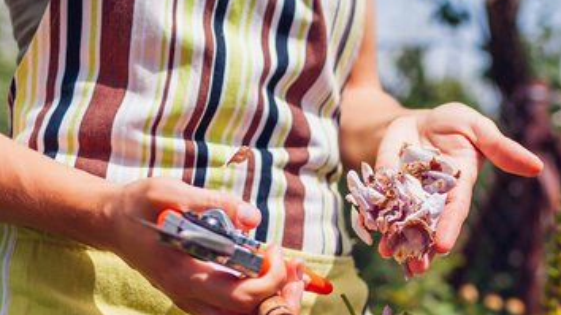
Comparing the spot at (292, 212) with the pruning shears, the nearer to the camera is the pruning shears.
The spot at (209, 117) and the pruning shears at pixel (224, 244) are 25 centimeters apart.
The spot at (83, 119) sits 124 centimeters from the camera.
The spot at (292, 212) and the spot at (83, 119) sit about 18 centimeters from each other.
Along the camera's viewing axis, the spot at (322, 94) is 138 centimeters out.
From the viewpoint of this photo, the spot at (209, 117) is 128 centimeters away.
